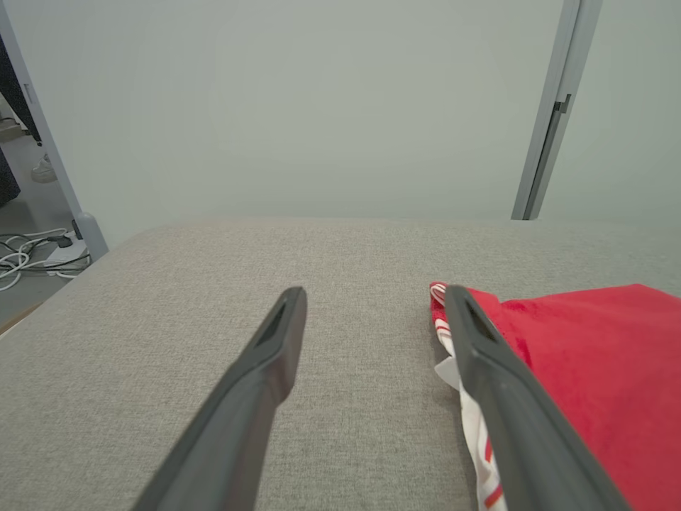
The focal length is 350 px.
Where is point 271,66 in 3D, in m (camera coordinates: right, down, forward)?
(-0.122, -0.342, 0.654)

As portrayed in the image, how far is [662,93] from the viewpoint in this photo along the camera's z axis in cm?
59.6

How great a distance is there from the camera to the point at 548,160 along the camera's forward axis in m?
0.691

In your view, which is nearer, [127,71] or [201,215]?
[127,71]

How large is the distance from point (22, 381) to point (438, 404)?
294mm

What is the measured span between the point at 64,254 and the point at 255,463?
142.0 cm

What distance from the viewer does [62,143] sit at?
2.522ft

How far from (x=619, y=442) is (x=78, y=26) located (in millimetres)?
924

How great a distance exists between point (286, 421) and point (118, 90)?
74.4 centimetres

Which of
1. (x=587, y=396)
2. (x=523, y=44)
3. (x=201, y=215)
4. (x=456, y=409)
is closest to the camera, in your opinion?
(x=587, y=396)

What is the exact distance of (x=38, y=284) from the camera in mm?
1108

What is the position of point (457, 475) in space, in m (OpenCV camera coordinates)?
(0.063, 0.120, 0.175)

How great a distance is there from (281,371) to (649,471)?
0.632ft

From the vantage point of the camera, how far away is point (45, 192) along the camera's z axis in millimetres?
1628

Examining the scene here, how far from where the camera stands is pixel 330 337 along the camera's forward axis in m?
0.267

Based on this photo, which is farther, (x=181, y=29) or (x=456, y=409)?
(x=181, y=29)

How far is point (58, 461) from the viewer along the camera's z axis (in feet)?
0.667

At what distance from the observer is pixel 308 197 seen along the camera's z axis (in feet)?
2.531

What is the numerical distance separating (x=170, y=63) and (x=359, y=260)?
1.858 ft

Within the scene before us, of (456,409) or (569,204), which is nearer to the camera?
(456,409)

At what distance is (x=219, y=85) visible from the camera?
0.680 metres

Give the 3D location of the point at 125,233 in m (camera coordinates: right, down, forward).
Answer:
(-0.497, -0.051, 0.868)

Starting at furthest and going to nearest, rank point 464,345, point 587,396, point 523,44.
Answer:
point 523,44, point 587,396, point 464,345
